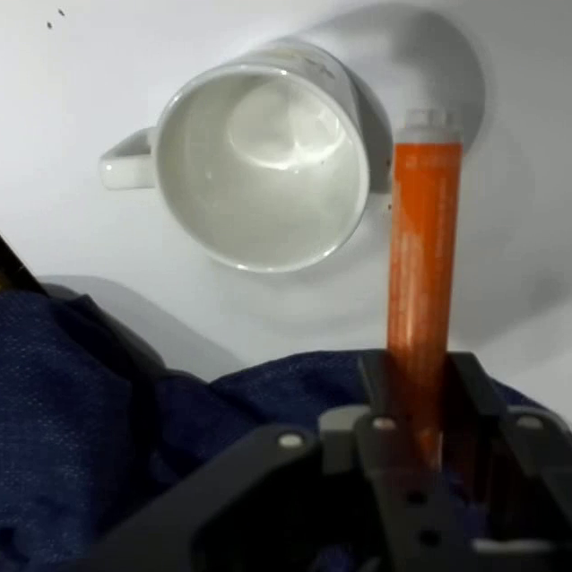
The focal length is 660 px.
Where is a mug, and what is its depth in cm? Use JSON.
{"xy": [249, 157], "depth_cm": 35.3}
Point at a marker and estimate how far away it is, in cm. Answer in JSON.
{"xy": [429, 143], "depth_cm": 14.2}
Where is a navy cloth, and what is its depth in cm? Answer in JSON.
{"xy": [38, 432], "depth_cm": 38.2}
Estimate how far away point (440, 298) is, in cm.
15.3
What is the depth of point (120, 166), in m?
0.296
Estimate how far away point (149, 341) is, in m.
0.459
